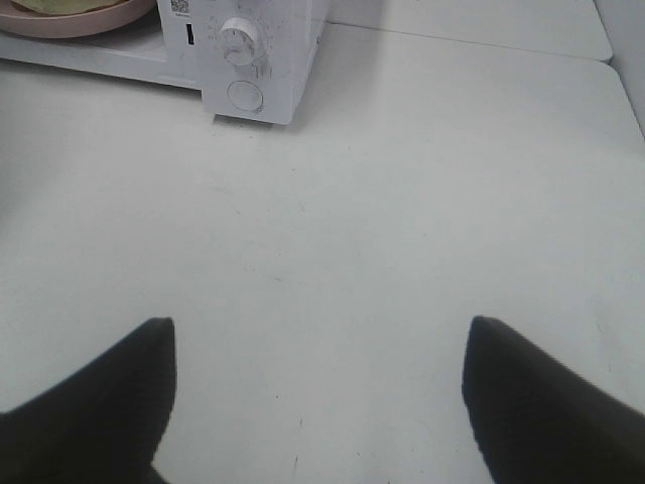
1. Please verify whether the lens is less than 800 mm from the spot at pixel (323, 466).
yes
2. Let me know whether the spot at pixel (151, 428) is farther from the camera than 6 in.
no
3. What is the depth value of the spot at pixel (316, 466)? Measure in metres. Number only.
0.333
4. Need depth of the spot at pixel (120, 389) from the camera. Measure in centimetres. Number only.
8.8
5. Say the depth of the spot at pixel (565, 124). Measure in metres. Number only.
0.585
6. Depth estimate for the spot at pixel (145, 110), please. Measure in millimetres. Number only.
550
